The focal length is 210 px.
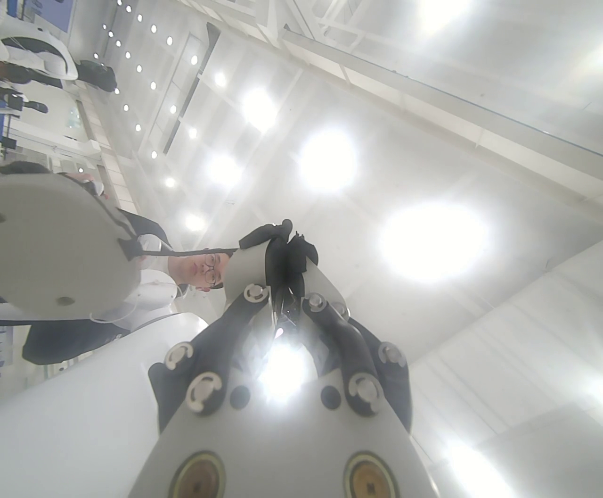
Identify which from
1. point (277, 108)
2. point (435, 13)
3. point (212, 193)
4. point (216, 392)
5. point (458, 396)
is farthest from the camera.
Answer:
point (212, 193)

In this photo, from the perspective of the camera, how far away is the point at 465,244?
198.5cm

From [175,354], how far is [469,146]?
2802 millimetres

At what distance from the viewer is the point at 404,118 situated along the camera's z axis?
236.6 centimetres

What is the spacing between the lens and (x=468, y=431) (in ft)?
5.699

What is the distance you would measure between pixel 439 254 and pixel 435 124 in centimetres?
132.1

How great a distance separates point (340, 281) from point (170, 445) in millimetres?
2877

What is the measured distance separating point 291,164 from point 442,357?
3084 mm

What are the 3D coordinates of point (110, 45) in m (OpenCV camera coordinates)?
(-5.132, -5.774, 5.997)

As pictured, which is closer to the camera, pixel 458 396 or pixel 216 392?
pixel 216 392

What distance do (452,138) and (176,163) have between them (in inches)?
216.80

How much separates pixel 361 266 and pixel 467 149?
1574 millimetres

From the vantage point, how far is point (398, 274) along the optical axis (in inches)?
96.30

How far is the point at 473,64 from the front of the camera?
2058mm

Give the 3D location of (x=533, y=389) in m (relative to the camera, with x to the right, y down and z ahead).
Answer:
(1.746, 1.016, 1.504)

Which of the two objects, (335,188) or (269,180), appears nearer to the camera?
(335,188)

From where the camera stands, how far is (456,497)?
1658mm

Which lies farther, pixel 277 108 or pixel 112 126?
pixel 112 126

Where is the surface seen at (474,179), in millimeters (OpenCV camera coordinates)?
(1870, -689, 2132)

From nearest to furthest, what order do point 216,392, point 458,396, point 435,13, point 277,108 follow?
point 216,392
point 458,396
point 435,13
point 277,108

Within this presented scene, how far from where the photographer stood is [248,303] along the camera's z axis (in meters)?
0.098

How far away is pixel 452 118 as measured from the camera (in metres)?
1.839

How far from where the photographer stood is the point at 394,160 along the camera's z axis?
2602 mm
